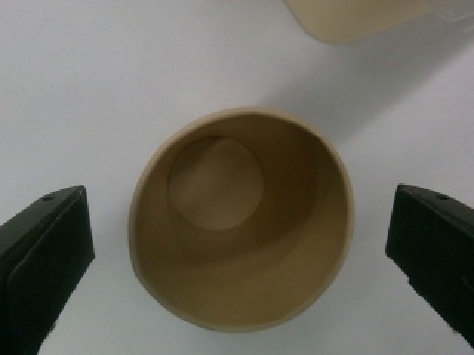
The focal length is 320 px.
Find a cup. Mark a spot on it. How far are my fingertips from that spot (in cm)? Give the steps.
Where the fingertips would meet: at (234, 199), depth ≈ 11.4 cm
Cup: at (242, 222), depth ≈ 18.1 cm
Ahead = object depth − fingertip depth = 18.1 − 11.4 = 6.7 cm
Right of the fingertips ≈ 1.0 cm
Down from the fingertips ≈ 1.8 cm
Distance = √(ahead² + right² + down²) = √(6.7² + 1.0² + 1.8²) = 7.0 cm
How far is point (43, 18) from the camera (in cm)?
16.0
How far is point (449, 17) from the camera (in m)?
0.10
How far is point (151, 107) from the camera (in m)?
0.17
